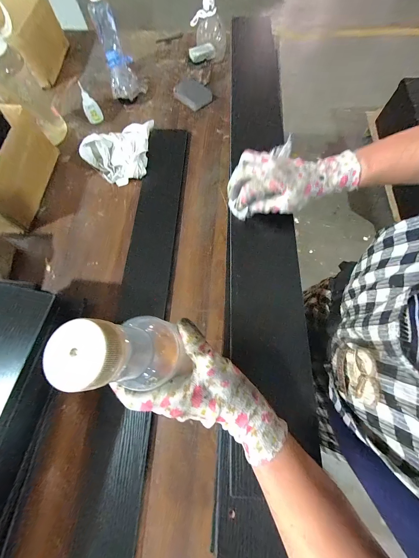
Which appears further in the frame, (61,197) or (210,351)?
(61,197)

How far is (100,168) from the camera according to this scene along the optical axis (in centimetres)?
54.6

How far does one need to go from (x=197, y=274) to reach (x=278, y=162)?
262 mm

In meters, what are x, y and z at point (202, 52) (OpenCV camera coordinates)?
(-0.020, -0.634, 0.612)

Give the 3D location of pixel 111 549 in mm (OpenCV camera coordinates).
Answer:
(-152, 421, 340)

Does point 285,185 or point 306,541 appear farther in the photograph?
point 285,185

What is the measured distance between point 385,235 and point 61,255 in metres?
0.571

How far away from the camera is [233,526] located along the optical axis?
23.0 centimetres

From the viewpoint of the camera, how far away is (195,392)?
0.648 feet

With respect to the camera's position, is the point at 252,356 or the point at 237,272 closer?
the point at 252,356

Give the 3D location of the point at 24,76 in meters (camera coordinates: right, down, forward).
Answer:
(-0.408, -0.446, 0.482)

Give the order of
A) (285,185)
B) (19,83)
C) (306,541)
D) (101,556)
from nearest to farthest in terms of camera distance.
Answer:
(306,541) → (285,185) → (101,556) → (19,83)

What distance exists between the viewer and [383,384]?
17.7 centimetres

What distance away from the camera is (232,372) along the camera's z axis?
0.205 meters

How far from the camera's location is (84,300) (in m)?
0.443

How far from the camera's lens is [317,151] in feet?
4.846

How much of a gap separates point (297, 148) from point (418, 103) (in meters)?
0.662

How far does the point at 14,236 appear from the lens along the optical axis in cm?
49.5

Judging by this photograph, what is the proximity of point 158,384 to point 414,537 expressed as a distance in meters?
0.202

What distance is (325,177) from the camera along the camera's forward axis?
289 mm

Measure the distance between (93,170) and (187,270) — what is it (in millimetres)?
363

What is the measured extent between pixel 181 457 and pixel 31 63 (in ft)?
3.300

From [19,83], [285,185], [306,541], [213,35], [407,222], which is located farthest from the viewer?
[213,35]
